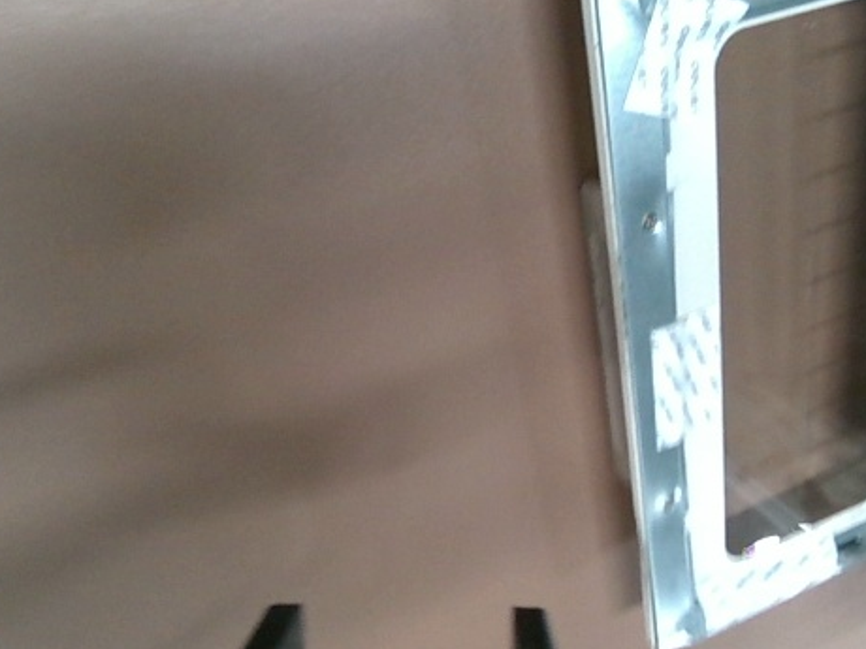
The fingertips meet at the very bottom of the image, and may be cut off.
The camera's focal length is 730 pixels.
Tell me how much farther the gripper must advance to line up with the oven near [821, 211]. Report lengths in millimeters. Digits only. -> 174
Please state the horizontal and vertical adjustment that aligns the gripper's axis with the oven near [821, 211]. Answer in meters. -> 0.164 right; 0.107 up
